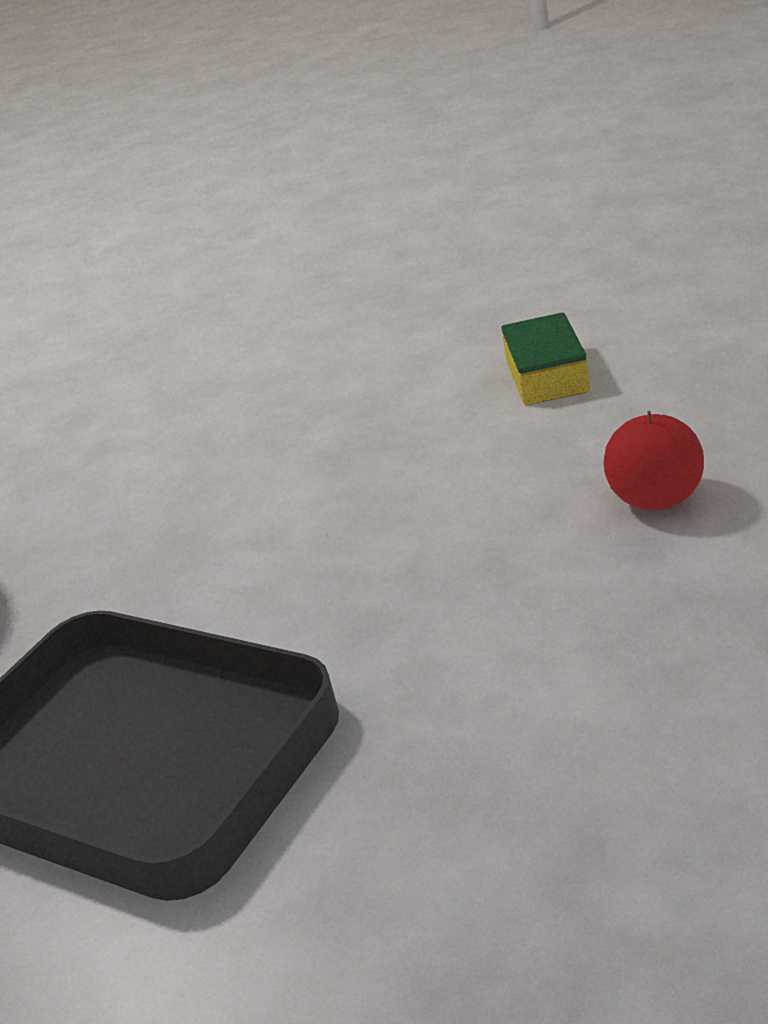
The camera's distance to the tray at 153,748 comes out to 88.0 centimetres.
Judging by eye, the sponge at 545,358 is 116.3 centimetres from the camera.
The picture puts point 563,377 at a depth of 116.5 centimetres.
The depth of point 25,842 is 81.6 centimetres.
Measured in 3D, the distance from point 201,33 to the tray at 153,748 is 223.5 centimetres.
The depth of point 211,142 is 207.0 centimetres.
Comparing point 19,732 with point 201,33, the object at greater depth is point 201,33.
